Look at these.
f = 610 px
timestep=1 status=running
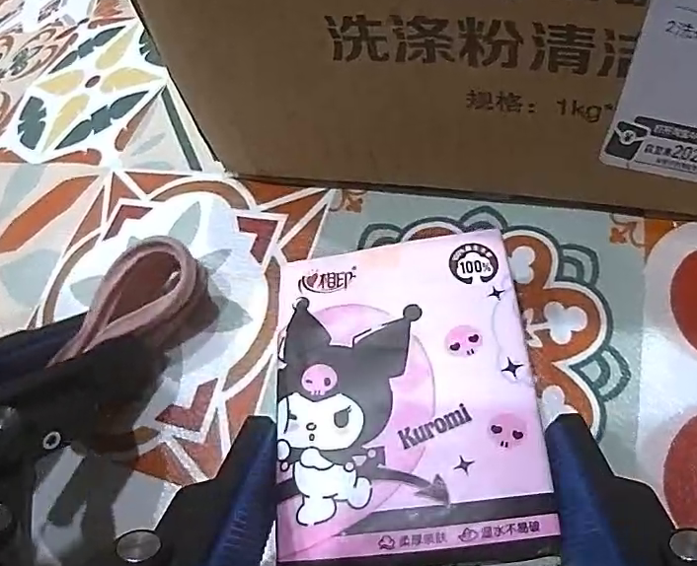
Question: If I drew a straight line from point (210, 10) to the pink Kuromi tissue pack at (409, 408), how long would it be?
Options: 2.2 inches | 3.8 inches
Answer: 3.8 inches

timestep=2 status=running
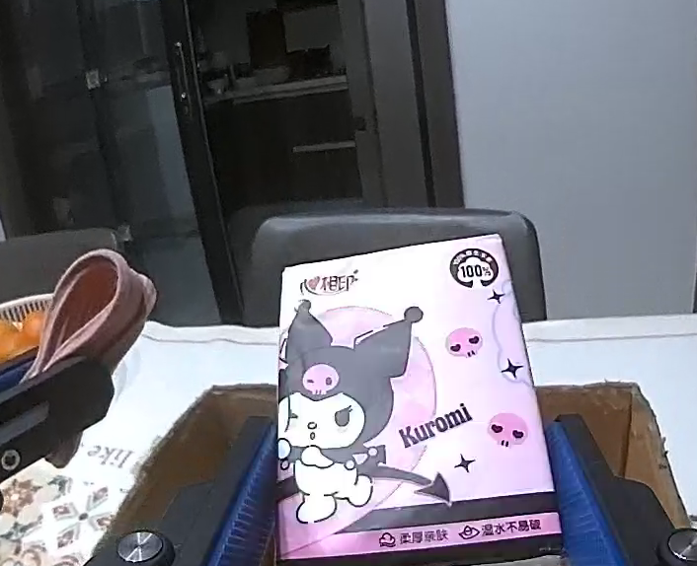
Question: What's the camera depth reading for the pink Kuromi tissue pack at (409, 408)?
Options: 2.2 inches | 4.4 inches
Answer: 4.4 inches

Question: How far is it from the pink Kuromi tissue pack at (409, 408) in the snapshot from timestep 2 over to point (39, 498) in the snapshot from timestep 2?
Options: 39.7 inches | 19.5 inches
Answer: 19.5 inches

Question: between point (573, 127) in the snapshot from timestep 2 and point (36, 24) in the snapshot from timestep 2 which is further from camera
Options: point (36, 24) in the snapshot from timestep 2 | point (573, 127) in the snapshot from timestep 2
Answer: point (36, 24) in the snapshot from timestep 2

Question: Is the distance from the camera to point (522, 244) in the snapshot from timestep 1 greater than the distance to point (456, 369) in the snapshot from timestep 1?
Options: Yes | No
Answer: Yes

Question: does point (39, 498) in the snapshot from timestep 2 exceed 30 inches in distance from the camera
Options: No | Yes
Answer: No

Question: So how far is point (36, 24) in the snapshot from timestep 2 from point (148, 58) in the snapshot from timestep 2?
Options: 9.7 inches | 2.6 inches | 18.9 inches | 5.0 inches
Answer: 18.9 inches

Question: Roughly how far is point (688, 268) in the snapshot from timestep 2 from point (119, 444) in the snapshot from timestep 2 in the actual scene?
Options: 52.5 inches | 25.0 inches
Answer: 52.5 inches

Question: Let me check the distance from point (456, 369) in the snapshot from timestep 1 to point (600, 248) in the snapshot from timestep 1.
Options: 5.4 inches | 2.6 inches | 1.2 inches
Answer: 2.6 inches

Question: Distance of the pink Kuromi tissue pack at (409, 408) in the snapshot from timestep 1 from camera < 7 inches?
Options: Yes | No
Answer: Yes

